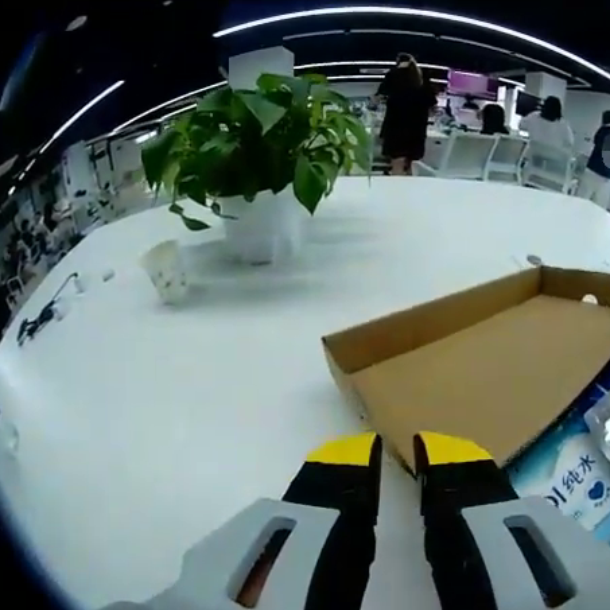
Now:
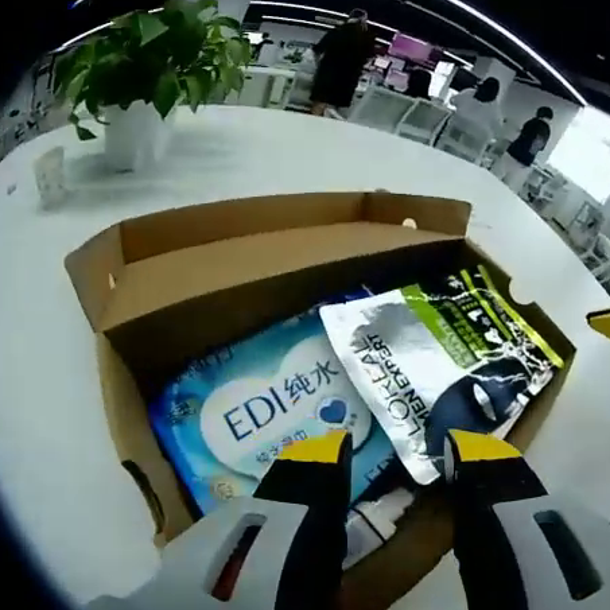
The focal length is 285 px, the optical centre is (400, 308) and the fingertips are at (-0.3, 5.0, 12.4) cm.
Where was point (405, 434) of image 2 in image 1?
out of view
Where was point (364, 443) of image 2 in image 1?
out of view
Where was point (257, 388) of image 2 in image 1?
[544, 490]
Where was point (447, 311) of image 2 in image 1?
out of view
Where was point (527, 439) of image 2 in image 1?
out of view
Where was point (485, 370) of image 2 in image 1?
out of view
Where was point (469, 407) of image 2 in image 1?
out of view
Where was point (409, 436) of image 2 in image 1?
out of view
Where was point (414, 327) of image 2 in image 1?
out of view
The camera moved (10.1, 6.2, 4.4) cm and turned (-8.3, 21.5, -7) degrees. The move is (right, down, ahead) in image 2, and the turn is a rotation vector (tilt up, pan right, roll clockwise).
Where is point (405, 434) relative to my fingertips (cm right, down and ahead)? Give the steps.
In image 1: out of view, so can't triangulate
Depth: about 14.0 cm
Right of the camera: about 0.3 cm
Down from the camera: about 6.6 cm
From the fingertips = (right, down, depth) - fingertips = (0.3, 6.6, 14.0) - (-0.3, 5.0, 12.4) = (0.6, 1.6, 1.6) cm
Would the fingertips close on that exact spot? no
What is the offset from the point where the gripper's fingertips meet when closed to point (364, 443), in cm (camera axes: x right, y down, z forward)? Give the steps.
In image 1: out of view, so can't triangulate
Depth: about 14.9 cm
Right of the camera: about -2.1 cm
Down from the camera: about 7.7 cm
From the fingertips = (right, down, depth) - fingertips = (-2.1, 7.7, 14.9) - (-0.3, 5.0, 12.4) = (-1.8, 2.7, 2.5) cm
Would the fingertips close on that exact spot? no
